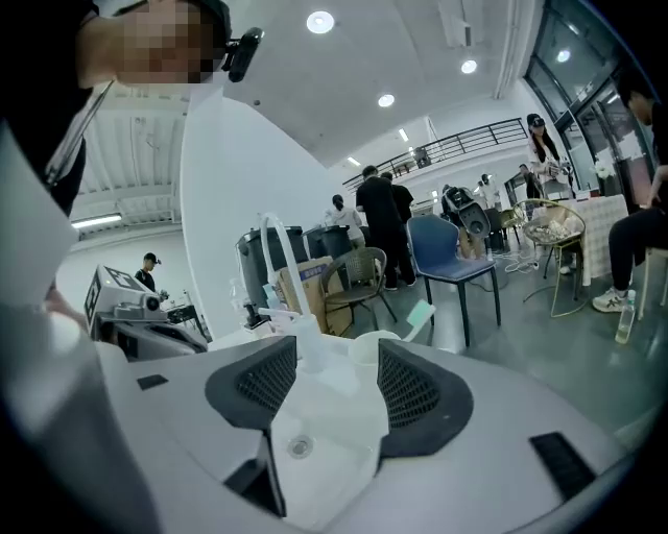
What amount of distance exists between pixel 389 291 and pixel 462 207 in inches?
56.18

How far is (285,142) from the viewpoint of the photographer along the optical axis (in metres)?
2.395

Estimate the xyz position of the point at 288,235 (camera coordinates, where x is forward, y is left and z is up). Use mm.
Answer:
(1344, 411, 241)

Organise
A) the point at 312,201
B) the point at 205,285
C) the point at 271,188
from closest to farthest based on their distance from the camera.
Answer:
the point at 205,285
the point at 271,188
the point at 312,201

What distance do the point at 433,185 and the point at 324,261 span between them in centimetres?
575.0

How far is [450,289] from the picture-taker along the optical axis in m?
1.523

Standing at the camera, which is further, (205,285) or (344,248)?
(344,248)

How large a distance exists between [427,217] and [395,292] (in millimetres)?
1113

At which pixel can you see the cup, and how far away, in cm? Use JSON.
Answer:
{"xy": [373, 341], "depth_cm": 22.9}

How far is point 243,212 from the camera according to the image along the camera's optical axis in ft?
4.687

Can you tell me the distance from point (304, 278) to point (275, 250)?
34.8cm

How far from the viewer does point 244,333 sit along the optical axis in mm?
530

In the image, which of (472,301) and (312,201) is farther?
(312,201)

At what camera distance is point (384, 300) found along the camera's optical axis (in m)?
1.199

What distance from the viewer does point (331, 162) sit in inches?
258.59

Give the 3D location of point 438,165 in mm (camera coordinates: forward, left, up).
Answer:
(4136, -3405, 3200)

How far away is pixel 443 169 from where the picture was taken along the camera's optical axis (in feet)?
13.615

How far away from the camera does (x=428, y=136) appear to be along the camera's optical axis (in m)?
4.889
